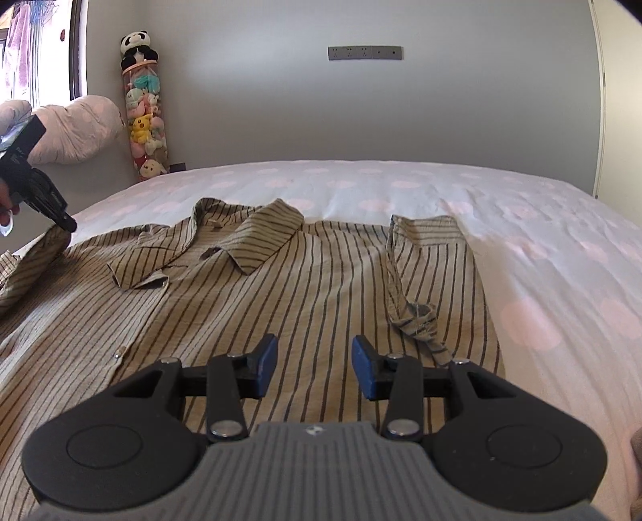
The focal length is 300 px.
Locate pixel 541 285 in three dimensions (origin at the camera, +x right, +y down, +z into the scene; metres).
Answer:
(0.260, 0.018, 0.277)

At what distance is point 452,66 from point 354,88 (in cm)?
61.7

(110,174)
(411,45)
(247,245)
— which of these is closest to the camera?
(247,245)

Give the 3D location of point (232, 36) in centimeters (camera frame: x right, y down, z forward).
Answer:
(-55.2, -150.3, 143.0)

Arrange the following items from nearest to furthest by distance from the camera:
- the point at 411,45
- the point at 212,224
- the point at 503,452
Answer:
the point at 503,452 → the point at 212,224 → the point at 411,45

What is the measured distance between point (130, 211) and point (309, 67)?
1.42m

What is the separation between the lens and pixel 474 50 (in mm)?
1221

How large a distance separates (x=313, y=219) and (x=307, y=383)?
321 mm

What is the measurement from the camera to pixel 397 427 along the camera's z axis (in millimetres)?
60

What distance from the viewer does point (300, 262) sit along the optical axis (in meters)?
0.36

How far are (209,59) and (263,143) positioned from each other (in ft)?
2.42

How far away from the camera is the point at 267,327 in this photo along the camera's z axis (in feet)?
0.84

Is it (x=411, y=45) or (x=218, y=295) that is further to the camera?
(x=411, y=45)

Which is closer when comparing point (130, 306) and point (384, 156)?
point (130, 306)

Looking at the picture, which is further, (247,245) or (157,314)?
(247,245)

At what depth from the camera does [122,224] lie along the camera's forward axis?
557 millimetres

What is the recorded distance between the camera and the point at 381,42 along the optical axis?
1.33 meters

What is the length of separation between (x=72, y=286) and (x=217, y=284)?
248 mm

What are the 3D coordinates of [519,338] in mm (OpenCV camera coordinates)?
(178, 61, 217)

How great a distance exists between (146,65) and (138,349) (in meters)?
2.17

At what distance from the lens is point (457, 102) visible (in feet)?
4.62

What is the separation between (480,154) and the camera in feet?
4.93

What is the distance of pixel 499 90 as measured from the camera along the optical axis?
1.30 meters
